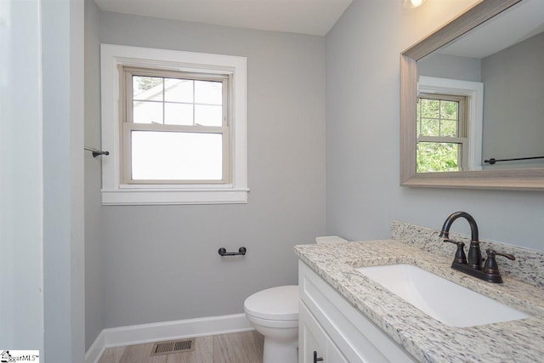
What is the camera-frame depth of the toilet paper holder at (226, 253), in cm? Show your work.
Opposite edges: (217, 252), (246, 251)
True size parallel to the image plane ~ 23.1 cm
Size in pixels = sqrt((246 - 217)**2 + (252 - 251)**2) = 29 px
Focal length ~ 240 px
Distance from the camera = focal length * true size / size in pixels = 240 * 23.1 / 29 = 191.2 cm
